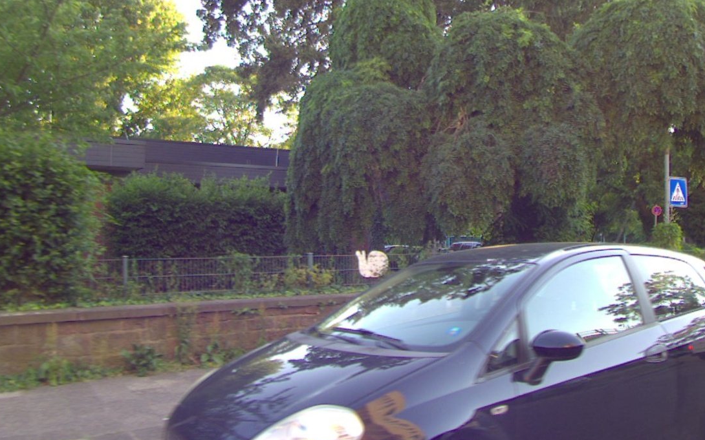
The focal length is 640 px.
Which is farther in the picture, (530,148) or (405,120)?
(405,120)

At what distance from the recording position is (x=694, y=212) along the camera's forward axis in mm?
31181

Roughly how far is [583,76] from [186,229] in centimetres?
916

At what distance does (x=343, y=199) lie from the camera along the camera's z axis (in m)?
11.3

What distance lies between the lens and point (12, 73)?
8.84 meters

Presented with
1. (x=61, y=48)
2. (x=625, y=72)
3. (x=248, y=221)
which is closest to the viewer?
(x=61, y=48)

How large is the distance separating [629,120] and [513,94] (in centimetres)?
191

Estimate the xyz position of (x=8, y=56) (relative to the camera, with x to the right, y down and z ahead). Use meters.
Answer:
(-4.74, -2.16, 8.62)

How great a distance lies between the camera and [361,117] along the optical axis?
11.2 meters

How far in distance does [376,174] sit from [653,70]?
4824 mm

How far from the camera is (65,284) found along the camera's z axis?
23.2 feet

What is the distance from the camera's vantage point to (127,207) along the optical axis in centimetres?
1414

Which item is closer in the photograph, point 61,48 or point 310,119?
point 61,48

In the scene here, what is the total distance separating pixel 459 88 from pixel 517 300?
27.6ft

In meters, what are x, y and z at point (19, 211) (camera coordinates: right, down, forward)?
(-3.59, -0.09, 6.76)

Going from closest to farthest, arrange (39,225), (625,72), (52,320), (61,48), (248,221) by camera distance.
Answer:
1. (52,320)
2. (39,225)
3. (61,48)
4. (625,72)
5. (248,221)

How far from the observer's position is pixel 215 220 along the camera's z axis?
15.4 meters

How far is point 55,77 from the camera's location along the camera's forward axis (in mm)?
9542

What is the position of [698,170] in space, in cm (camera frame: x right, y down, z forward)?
(627, -85, 1174)

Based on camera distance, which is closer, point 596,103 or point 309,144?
point 596,103

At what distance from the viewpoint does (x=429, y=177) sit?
10501 mm

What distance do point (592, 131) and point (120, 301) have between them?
7812mm

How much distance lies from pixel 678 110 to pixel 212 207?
997cm
